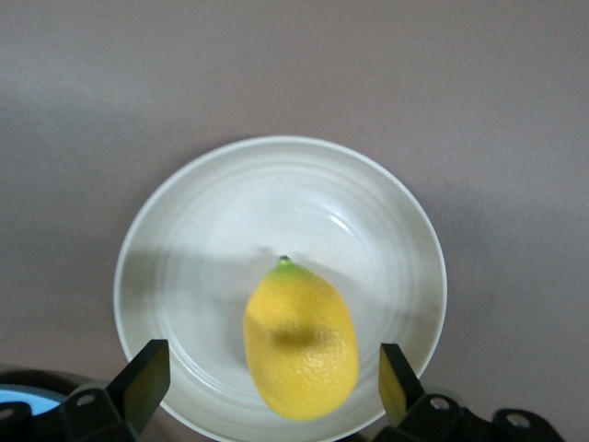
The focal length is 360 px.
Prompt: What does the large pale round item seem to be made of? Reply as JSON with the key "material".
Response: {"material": "glazed ceramic"}

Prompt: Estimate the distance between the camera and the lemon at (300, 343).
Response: 17.7 centimeters

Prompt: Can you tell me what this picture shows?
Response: A yellow lemon with a green tip sits on a round off-white plate on a grey surface, with two dark gripper fingers reaching in from the bottom.

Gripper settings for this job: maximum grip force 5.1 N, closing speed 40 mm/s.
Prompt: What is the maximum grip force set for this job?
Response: The maximum grip force is 5.1 N.

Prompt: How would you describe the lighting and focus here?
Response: Dim, soft lighting; slightly blurry

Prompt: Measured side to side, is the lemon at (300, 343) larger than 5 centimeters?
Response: yes

